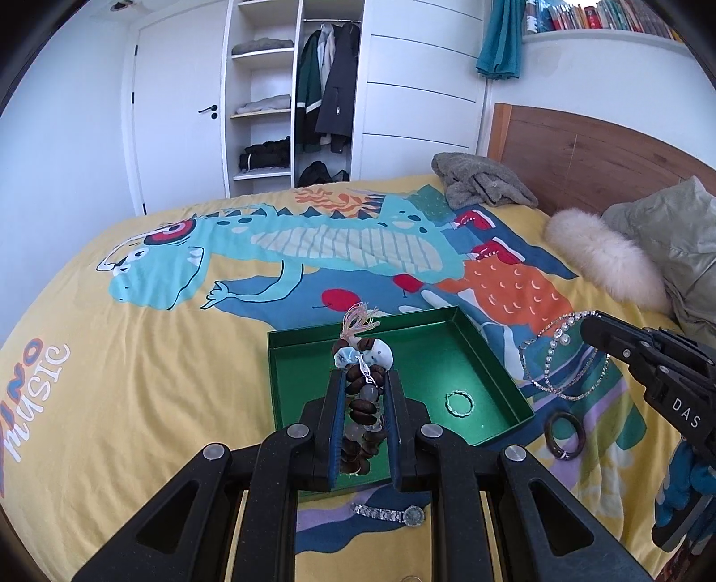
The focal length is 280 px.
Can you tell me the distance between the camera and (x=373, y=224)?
0.73 m

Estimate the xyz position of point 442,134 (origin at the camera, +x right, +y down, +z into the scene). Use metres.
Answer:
(0.439, -0.959, 1.298)

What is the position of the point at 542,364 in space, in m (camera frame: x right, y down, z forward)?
(0.278, 0.092, 0.360)

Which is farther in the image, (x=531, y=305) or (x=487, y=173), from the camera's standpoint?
(x=487, y=173)

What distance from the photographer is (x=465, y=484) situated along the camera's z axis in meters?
0.06

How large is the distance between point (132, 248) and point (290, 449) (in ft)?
2.99

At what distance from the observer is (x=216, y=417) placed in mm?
281

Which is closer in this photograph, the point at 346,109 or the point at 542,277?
the point at 542,277

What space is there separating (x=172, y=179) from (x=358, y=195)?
1.76 m

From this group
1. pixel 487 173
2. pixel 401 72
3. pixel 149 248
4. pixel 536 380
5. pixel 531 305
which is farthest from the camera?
pixel 401 72

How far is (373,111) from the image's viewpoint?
46.55 inches

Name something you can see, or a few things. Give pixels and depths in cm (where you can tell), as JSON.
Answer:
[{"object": "rhinestone necklace", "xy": [560, 358]}, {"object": "green tray", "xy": [425, 360], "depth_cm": 38.2}, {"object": "brown beaded bracelet", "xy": [364, 405]}]

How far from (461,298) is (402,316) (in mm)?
142

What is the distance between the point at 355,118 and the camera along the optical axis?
1201 millimetres

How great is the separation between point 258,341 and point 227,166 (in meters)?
1.34

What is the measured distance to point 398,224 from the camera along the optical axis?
749 millimetres

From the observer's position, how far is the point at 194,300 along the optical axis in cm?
44.3

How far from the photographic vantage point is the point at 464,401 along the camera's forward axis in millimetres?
330
